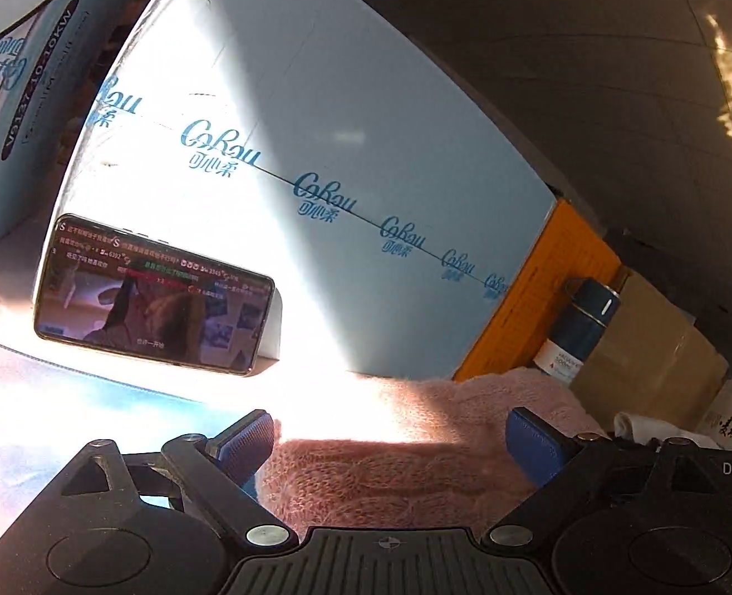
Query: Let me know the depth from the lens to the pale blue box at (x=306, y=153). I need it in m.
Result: 0.273
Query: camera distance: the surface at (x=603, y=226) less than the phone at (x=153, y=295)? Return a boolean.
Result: False
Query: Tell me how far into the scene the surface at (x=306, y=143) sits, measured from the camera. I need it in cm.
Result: 26.9
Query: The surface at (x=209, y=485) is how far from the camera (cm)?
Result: 7.6
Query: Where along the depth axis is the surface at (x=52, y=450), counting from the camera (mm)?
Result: 135
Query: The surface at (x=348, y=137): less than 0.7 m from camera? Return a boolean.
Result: True
